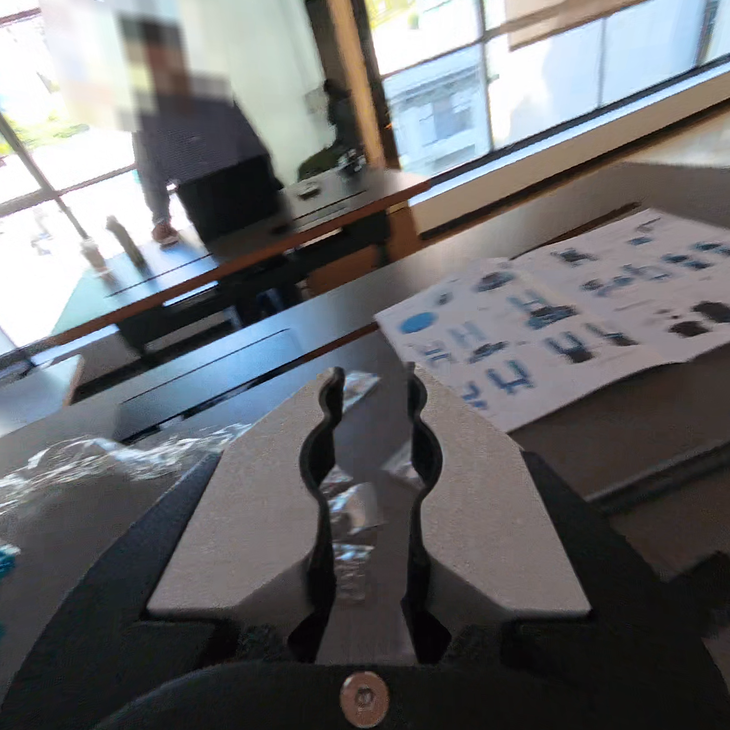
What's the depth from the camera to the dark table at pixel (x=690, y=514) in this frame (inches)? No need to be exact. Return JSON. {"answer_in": 10}
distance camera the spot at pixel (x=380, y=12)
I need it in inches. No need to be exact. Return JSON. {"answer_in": 127}
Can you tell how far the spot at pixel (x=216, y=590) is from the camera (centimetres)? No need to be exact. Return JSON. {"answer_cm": 6}
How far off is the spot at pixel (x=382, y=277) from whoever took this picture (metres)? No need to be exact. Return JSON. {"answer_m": 0.68}
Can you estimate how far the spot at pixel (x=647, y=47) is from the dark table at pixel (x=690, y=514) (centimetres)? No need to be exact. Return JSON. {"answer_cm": 546}
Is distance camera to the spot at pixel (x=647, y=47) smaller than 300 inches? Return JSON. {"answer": true}
